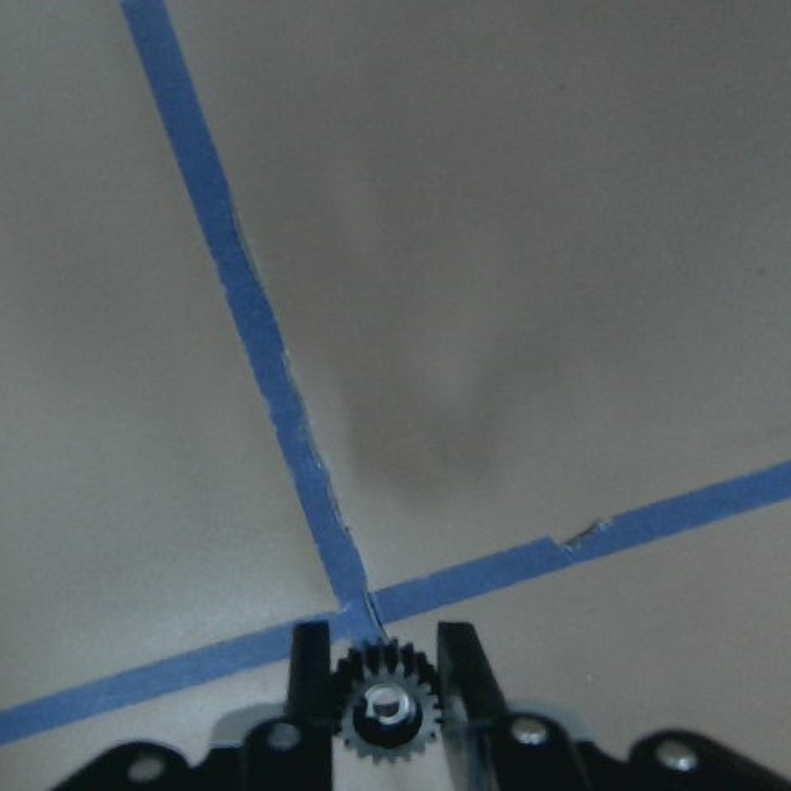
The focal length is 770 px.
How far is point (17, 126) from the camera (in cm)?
18.9
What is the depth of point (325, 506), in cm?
20.4
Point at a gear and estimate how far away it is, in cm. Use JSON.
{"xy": [386, 684], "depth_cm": 14.6}
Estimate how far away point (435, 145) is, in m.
0.187
